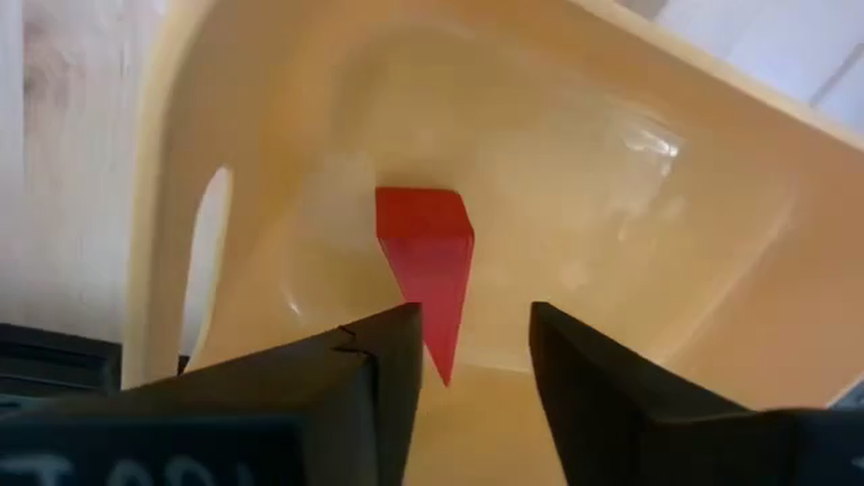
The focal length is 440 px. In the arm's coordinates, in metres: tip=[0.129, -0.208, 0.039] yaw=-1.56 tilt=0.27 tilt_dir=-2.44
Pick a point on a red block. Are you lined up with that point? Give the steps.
Red block: at (425, 263)
Spot straight below the gripper: (463, 286)
Error right in the image ≈ -0.010 m
Error up in the image ≈ 0.008 m
Image right, in the arm's axes = (cos(yaw), sin(yaw)) = (cos(-1.56), sin(-1.56)) = (0.011, -1.000)
Image up, in the arm's axes = (-sin(yaw), cos(yaw)) = (1.000, 0.011)
Move = error right * image right + error up * image up = -0.010 * (0.011, -1.000) + 0.008 * (1.000, 0.011) = (0.008, 0.010) m
Goal = tip + move = (0.129, -0.208) + (0.008, 0.010) = (0.137, -0.198) m
Distance to move = sqrt(0.008^2 + 0.010^2) = 0.013 m
Lined up (within 0.02 m)? 0.013 < 0.02, so yes
